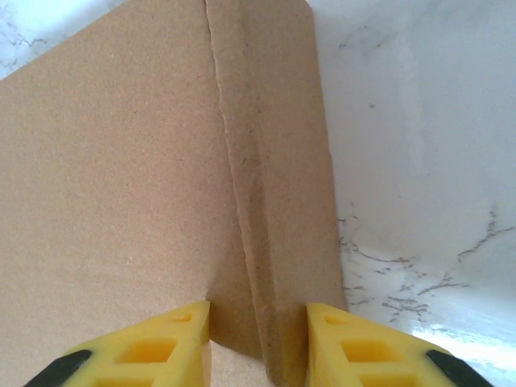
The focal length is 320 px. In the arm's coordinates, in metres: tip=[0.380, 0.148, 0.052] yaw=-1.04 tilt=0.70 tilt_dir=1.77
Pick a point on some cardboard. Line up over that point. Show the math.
Cardboard: pixel (167, 181)
Spot straight below the gripper: (259, 318)
Offset right in the picture ≈ -0.028 m
Offset up in the picture ≈ 0.039 m
Picture right, in the arm's axes = (cos(yaw), sin(yaw)) = (cos(-1.04), sin(-1.04)) = (0.506, -0.862)
Picture up, in the arm's axes = (-sin(yaw), cos(yaw)) = (0.862, 0.506)
Move = offset right × picture right + offset up × picture up = -0.028 × (0.506, -0.862) + 0.039 × (0.862, 0.506) = (0.019, 0.044) m
Goal = tip + move = (0.380, 0.148) + (0.019, 0.044) = (0.399, 0.192) m
Length of the move = √(0.019² + 0.044²) = 0.048 m
Lined up already (within 0.02 m)? 0.048 ≥ 0.02, so no
